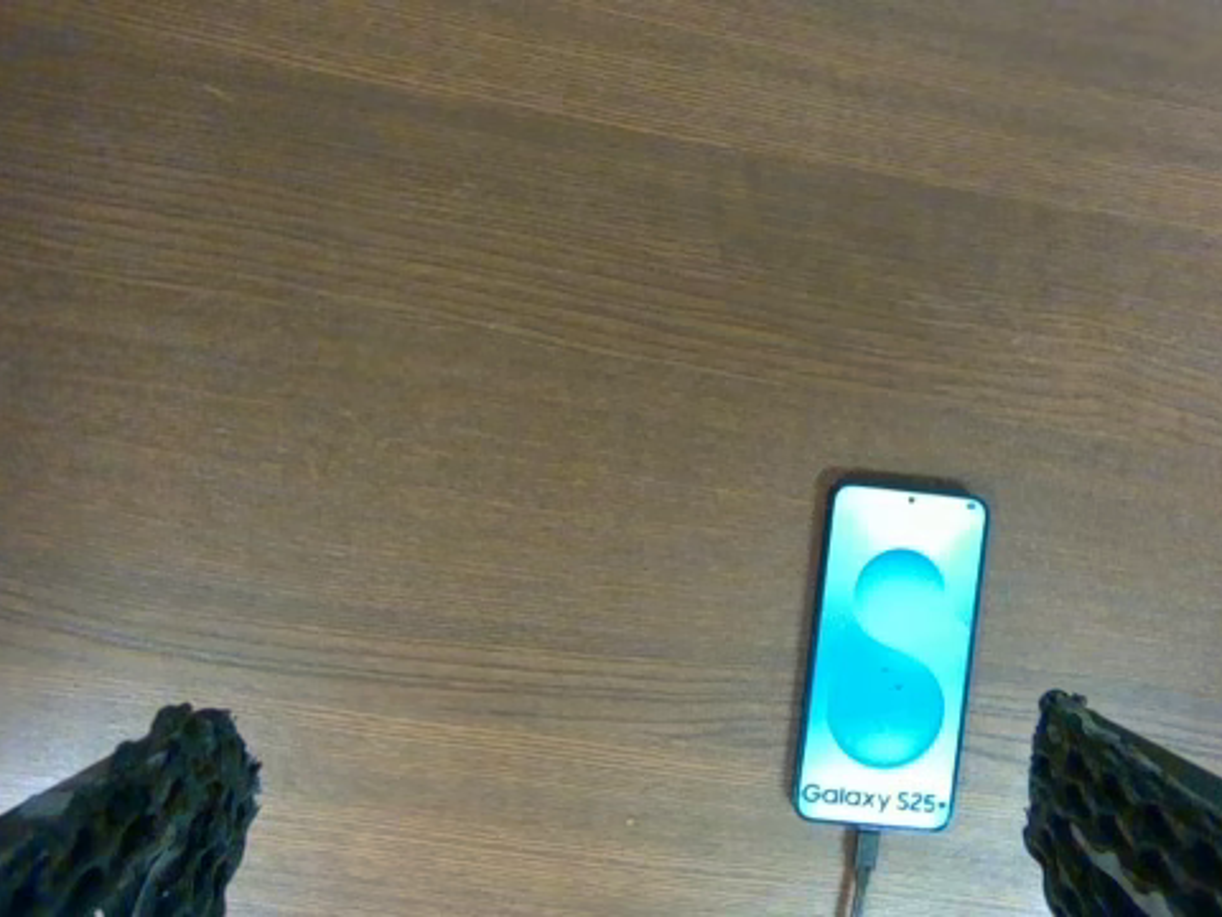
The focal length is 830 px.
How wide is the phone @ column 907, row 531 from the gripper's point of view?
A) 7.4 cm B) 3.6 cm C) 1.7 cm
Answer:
A)
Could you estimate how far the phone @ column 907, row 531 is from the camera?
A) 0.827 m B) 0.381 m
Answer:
B)
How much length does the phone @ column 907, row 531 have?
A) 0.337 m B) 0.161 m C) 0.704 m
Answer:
B)
